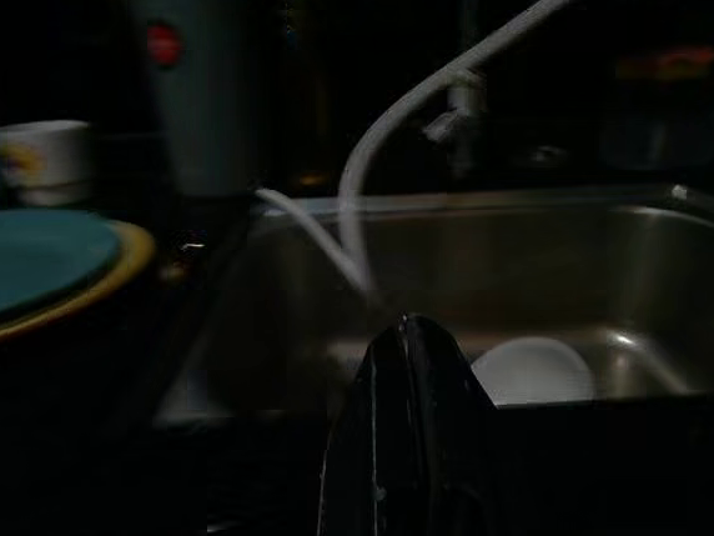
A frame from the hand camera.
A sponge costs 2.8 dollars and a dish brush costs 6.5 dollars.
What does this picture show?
It shows a dim, blurry view of a metal sink with a pale dish in it, a hose hanging over it, and stacked plates and a mug to the left, with a dark gripper in front.
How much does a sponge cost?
2.8 dollars
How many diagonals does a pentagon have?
Five
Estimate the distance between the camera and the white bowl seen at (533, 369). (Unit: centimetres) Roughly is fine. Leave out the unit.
50
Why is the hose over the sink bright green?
It isn't green; it's white.
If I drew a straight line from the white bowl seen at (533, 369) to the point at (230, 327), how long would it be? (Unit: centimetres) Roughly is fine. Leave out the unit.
30
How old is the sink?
The photo can't show that.
